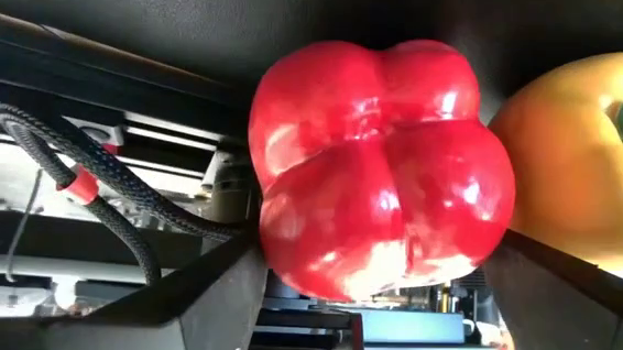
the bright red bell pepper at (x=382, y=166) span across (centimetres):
6.0
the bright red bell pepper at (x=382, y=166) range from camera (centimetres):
7.9
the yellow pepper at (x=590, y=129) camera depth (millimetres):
91
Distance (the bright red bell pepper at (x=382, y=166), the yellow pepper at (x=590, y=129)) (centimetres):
5.7
